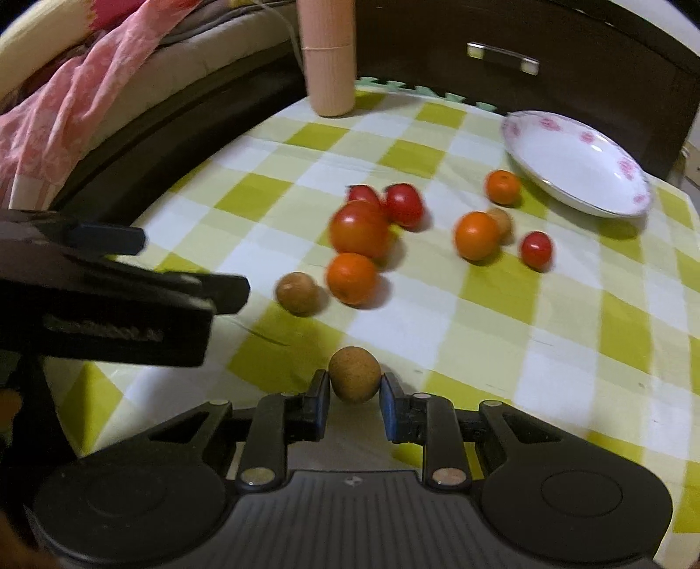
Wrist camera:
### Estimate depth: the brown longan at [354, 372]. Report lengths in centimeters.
13.8 centimeters

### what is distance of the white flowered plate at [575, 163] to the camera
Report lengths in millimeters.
284 millimeters

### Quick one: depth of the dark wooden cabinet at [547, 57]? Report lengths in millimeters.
265 millimeters

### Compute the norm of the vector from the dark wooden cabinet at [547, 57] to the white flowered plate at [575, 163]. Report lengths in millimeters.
151 millimeters

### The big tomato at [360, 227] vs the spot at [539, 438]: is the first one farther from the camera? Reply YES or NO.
YES

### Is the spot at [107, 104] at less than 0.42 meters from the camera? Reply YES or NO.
YES

